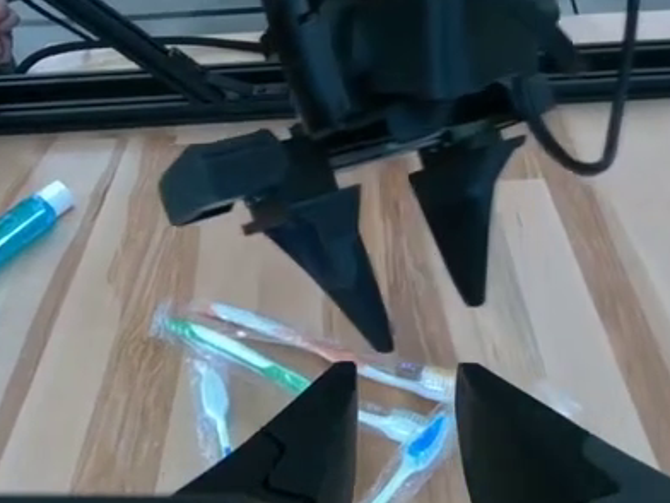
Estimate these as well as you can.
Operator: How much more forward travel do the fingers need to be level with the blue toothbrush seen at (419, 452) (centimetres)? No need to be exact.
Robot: ~15 cm
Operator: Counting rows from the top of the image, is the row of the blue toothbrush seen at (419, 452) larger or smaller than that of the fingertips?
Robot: larger
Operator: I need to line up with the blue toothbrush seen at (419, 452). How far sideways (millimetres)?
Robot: 24 mm right
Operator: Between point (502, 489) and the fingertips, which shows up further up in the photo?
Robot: the fingertips
